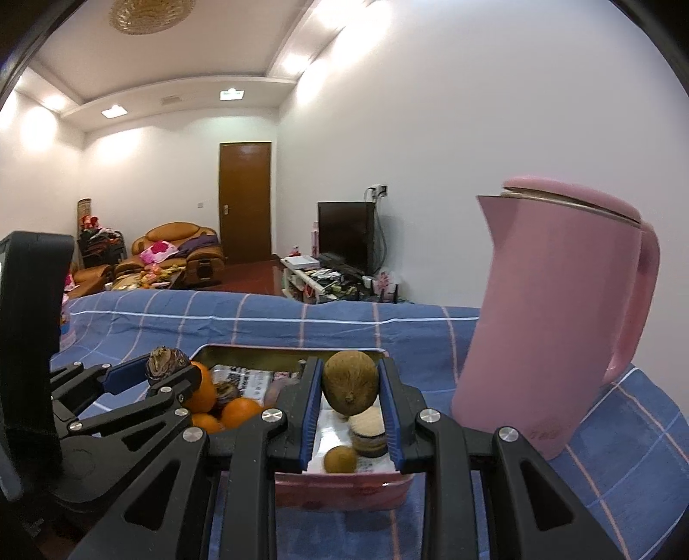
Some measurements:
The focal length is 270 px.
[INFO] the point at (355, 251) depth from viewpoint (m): 1.70
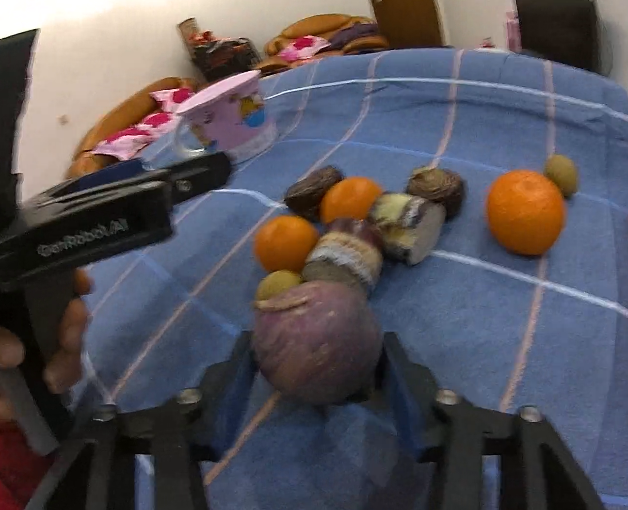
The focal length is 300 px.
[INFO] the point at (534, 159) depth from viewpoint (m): 0.17
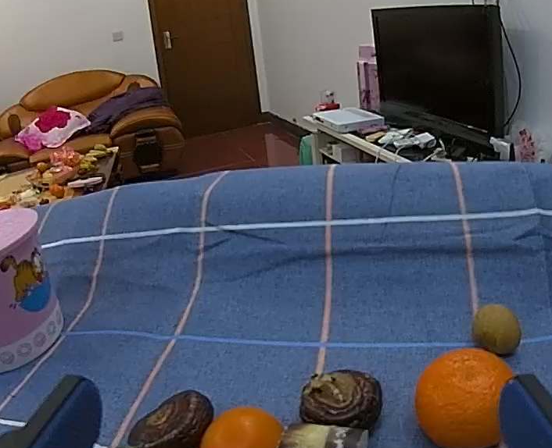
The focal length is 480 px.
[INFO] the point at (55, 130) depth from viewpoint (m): 3.09
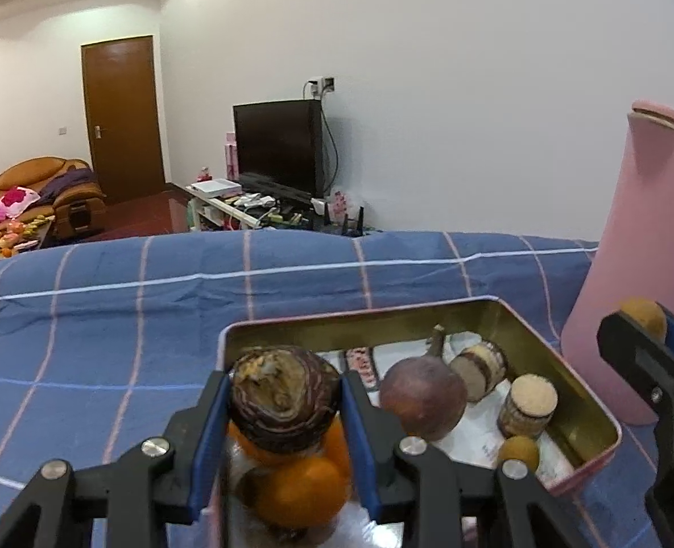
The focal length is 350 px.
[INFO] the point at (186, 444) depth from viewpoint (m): 0.07
